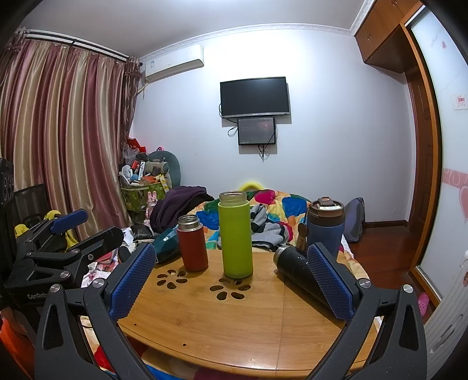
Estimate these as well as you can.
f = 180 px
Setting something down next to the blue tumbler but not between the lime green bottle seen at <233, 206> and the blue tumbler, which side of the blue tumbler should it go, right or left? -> right
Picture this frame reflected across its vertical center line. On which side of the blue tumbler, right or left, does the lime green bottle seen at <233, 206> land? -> right
